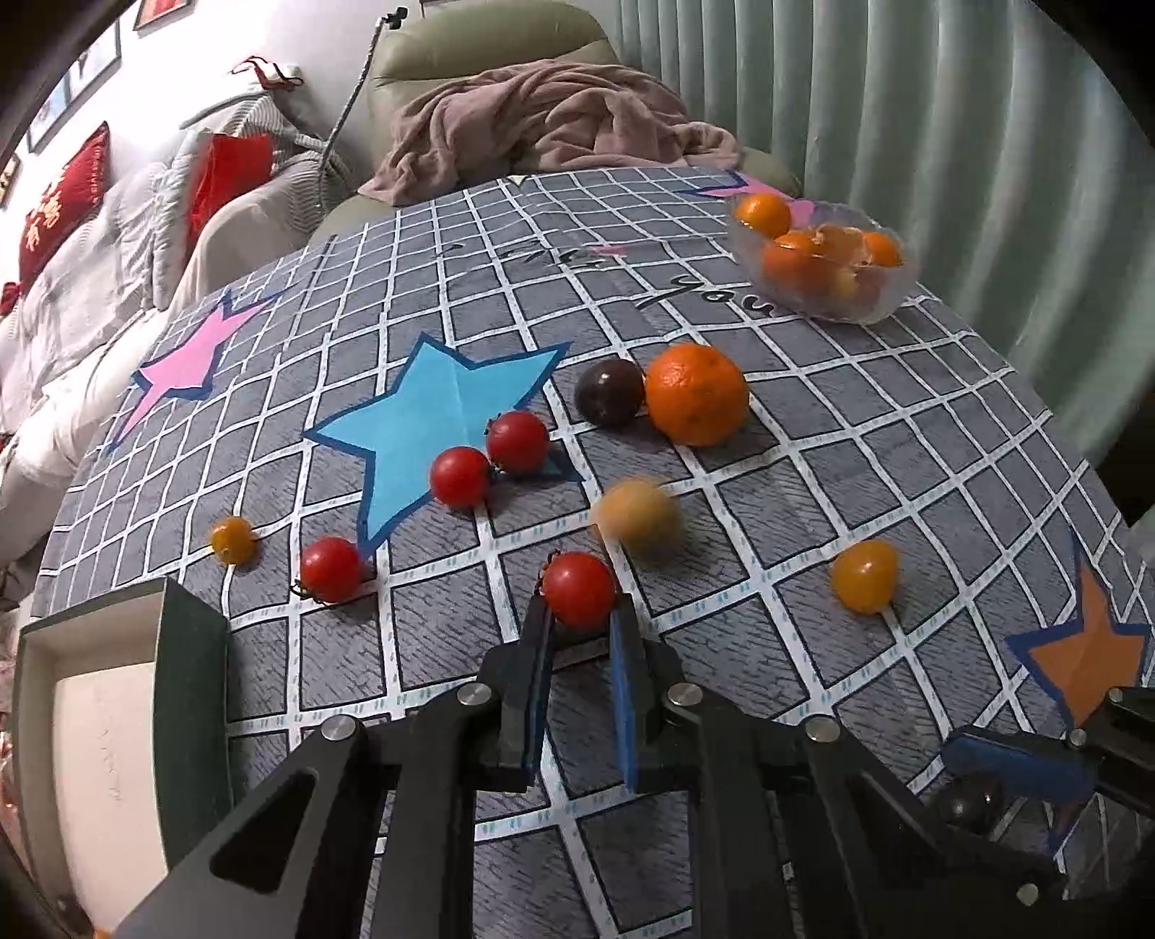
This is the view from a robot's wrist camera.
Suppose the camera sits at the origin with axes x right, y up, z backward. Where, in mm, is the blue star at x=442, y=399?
-63, 43, -191
